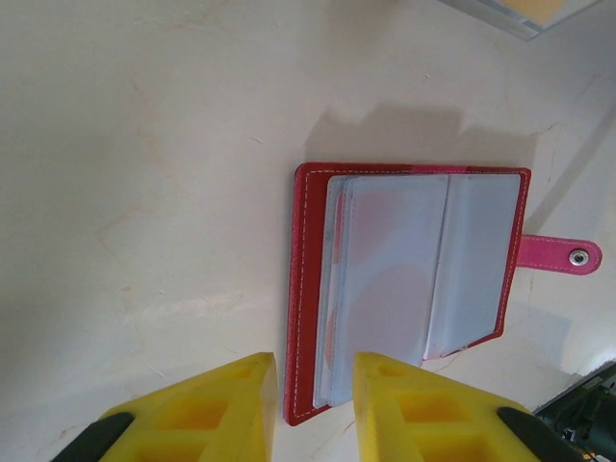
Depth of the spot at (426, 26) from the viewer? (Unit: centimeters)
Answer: Around 15.1 cm
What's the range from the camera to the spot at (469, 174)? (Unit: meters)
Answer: Around 0.181 m
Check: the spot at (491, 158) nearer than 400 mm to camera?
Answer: Yes
